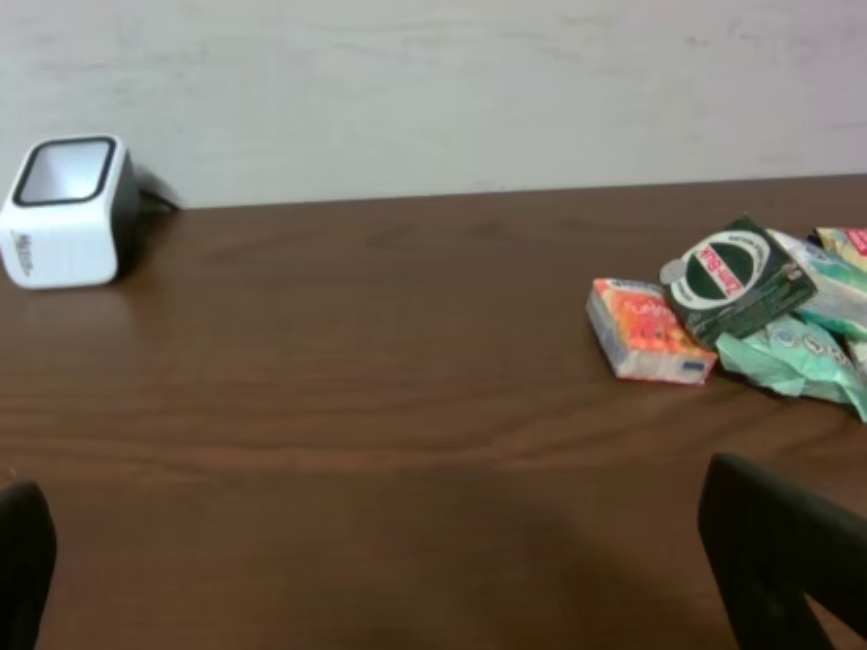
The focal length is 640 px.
Does the snack bag at (x=650, y=347) appear on the left or right relative to the tool tip?
[A] left
[B] right
B
What forward advance puts the fingertips level with the snack bag at (x=650, y=347)?
[A] 9 inches
[B] 16 inches
A
